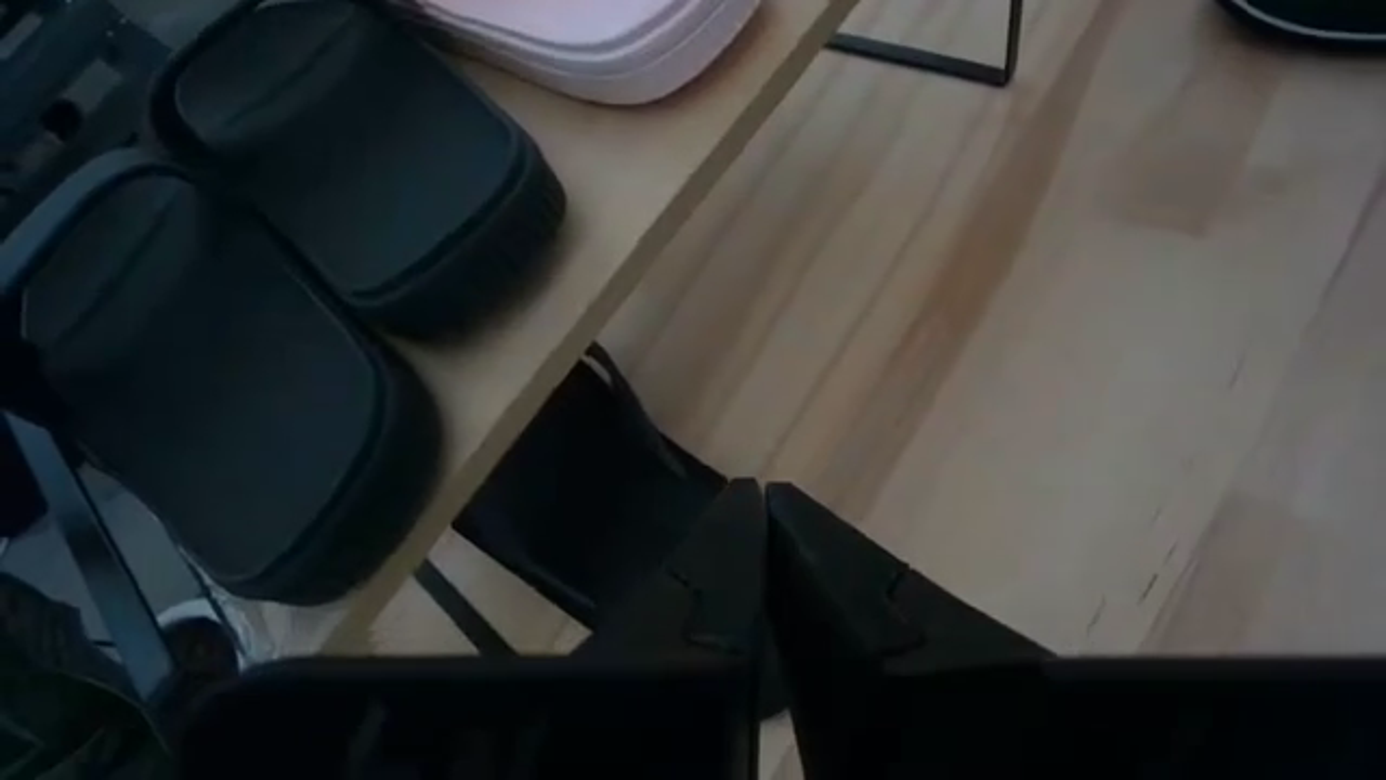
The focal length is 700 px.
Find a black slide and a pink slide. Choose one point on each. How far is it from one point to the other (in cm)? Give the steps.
Black slide: pixel (247, 410), depth ≈ 20.1 cm
Pink slide: pixel (609, 50), depth ≈ 21.5 cm
Offset across the image ≈ 15.1 cm
Depth offset = 21.5 - 20.1 = 1.4 cm
Total distance = √(offset across the image² + depth offset²) = √(15.1² + 1.4²) = 15.2 cm
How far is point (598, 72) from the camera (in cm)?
22.3
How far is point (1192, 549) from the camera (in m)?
0.255
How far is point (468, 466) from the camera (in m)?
0.203
